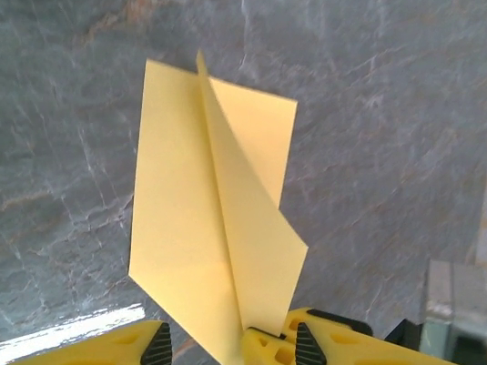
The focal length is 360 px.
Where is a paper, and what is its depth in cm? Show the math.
Location: (218, 255)
Endpoints: (211, 355), (229, 84)
Size in the image = sqrt((229 - 211)^2 + (355 - 84)^2) = 272 px
True size ≈ 15.3 cm
Distance from the camera = focal length * true size / size in the image = 360 * 15.3 / 272 = 20.2 cm
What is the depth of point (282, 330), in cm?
20.5
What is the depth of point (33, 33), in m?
0.128
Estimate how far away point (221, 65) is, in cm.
18.5
